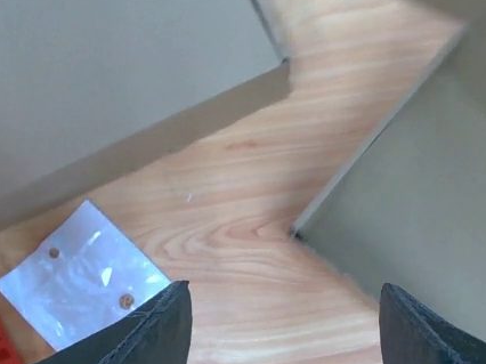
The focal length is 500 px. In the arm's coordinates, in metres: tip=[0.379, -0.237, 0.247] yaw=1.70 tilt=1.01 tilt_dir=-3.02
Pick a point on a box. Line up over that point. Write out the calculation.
Box: pixel (50, 69)
Where the gripper would land: (279, 292)
Error right in the picture: about -0.153 m
Error up in the picture: about 0.144 m
Picture right, in the arm's axes = (cos(yaw), sin(yaw)) = (cos(1.70), sin(1.70)) = (-0.129, 0.992)
Picture up, in the arm's axes = (-sin(yaw), cos(yaw)) = (-0.992, -0.129)
Move = error right * picture right + error up * picture up = -0.153 * (-0.129, 0.992) + 0.144 * (-0.992, -0.129) = (-0.123, -0.170) m
Goal = tip + move = (0.379, -0.237) + (-0.123, -0.170) = (0.256, -0.407) m
Distance to move = sqrt((-0.123)^2 + (-0.170)^2) = 0.210 m
Lined up to begin with (within 0.02 m)? 0.210 >= 0.02, so no
